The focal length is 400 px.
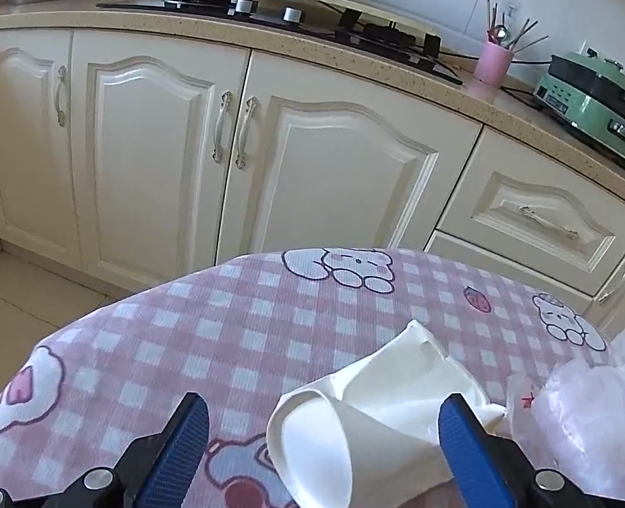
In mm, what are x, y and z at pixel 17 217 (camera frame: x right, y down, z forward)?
(-870, -131, 965)

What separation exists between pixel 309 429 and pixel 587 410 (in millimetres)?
116

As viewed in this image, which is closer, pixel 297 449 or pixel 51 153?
pixel 297 449

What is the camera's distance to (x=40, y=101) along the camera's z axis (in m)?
0.737

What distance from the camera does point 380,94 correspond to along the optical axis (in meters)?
0.621

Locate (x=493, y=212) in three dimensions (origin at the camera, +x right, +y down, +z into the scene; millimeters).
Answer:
(328, -82, 685)

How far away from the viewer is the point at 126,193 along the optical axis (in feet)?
2.747

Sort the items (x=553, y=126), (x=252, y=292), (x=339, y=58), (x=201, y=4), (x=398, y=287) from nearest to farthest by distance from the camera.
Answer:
(x=252, y=292) < (x=398, y=287) < (x=339, y=58) < (x=553, y=126) < (x=201, y=4)

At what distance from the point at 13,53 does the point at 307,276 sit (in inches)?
37.56

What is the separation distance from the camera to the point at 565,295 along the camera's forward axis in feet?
2.424

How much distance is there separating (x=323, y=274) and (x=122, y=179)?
72.9 centimetres

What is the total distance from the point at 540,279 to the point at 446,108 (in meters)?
0.398

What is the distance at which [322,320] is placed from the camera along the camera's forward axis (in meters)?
0.228

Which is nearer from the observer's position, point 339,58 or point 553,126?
point 339,58

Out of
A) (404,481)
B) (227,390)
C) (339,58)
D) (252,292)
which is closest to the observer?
(404,481)

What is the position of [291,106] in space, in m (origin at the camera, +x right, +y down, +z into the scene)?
(-0.036, -0.254, 0.664)

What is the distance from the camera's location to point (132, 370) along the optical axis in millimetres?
171

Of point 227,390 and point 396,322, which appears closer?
point 227,390

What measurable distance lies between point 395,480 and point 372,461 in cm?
1.5

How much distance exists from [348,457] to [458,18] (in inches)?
47.10

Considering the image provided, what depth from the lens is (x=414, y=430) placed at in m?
0.137

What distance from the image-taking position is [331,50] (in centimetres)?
59.1

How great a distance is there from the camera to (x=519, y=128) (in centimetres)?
58.8
